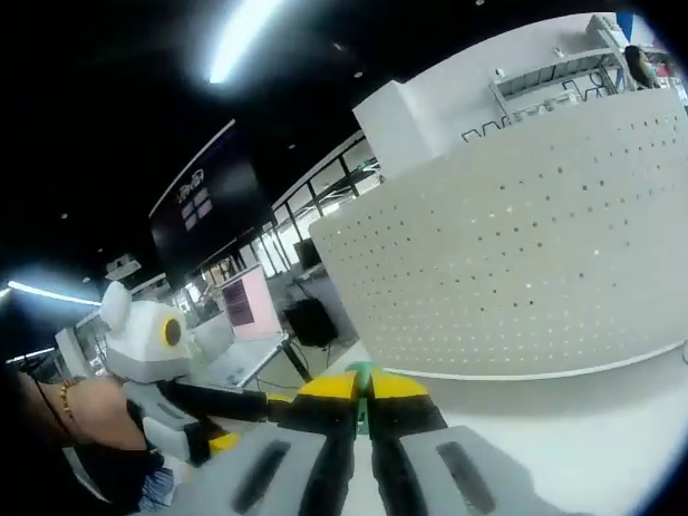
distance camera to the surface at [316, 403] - 7.2cm
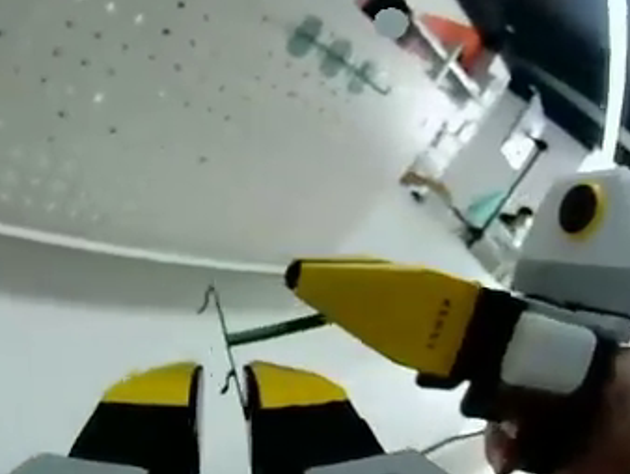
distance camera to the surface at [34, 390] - 24.2cm
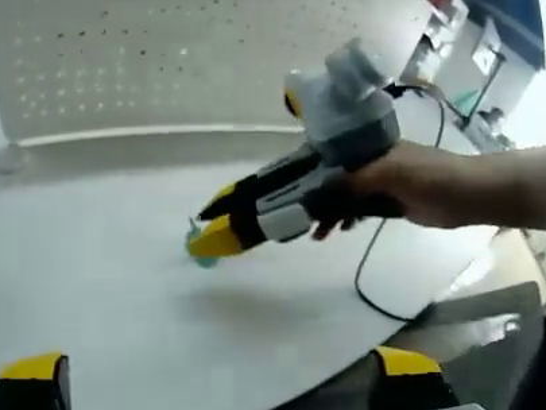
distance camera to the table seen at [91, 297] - 20.5cm
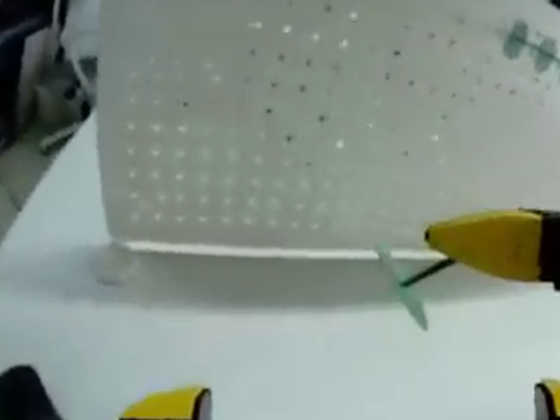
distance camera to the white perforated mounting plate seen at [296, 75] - 30.8cm
